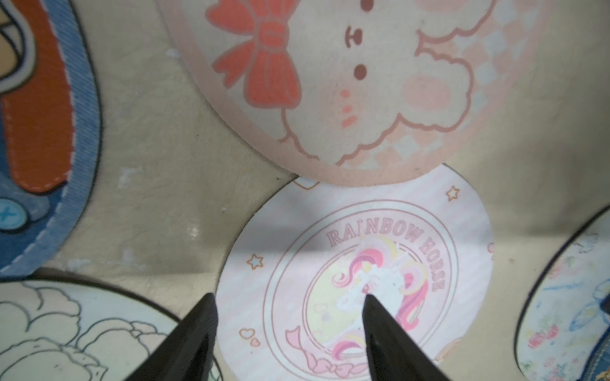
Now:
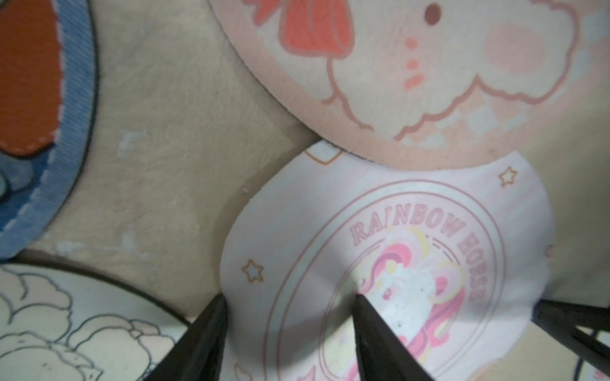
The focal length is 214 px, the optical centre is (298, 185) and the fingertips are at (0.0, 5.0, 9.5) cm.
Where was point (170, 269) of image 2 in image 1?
[164, 277]
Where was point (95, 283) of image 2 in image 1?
[100, 292]
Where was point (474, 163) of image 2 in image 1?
[403, 179]
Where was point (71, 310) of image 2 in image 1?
[80, 316]
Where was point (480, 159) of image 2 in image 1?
[408, 175]
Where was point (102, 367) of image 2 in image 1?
[107, 365]
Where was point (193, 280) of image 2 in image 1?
[184, 285]
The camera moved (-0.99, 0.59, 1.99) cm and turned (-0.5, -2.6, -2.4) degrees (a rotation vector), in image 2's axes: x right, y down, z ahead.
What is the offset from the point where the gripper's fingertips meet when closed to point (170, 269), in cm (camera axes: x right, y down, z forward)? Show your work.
In image 1: (164, 277)
Lens distortion: small
Corrected for the turn = (164, 277) rotated by (0.5, 2.6, 2.4) degrees = (174, 267)
Shift in x = 174 - 170 = 4 px, too small to triangulate
Estimated depth ≈ 8.1 cm
Right of the camera ≈ -4.9 cm
Down from the camera ≈ 3.0 cm
From the fingertips = (right, down, depth) - fingertips = (-4.9, 3.0, 8.1) - (0.0, 5.0, 9.5) = (-4.9, -2.0, -1.4) cm
Between the fingers? no
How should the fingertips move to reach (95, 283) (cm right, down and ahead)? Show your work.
In image 1: (100, 292)
Lens distortion: small
Corrected for the turn = (100, 292) rotated by (0.5, 2.6, 2.4) degrees = (114, 278)
Shift in x = 114 - 95 = 19 px
Pixels from centre = 114 - 298 = -184 px
Depth = (focal length · move right - pixels from centre · move ahead) / shift = (214 · (-0.99) - (-184) · 1.99) / 19 = (-211.86 - (-366.16)) / 19 = 154.3 / 19 = 8.1 cm
Right of the camera ≈ -7.7 cm
Down from the camera ≈ 3.5 cm
From the fingertips = (right, down, depth) - fingertips = (-7.7, 3.5, 8.1) - (0.0, 5.0, 9.5) = (-7.7, -1.5, -1.4) cm
Between the fingers? no
